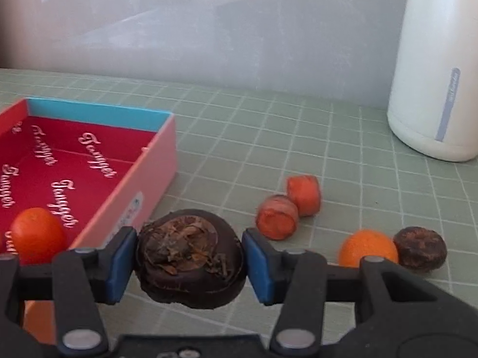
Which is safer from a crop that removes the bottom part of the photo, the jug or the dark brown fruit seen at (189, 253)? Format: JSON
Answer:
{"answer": "the jug"}
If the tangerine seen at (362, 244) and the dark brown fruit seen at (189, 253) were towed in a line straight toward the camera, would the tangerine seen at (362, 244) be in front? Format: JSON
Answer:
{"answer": "no"}
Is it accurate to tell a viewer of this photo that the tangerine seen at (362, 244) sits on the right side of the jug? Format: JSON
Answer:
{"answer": "no"}
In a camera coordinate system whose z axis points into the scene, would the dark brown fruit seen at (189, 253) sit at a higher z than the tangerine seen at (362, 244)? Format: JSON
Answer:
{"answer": "no"}
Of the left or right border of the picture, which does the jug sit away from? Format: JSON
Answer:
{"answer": "left"}
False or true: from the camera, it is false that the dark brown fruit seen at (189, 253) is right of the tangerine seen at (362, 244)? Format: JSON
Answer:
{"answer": "true"}
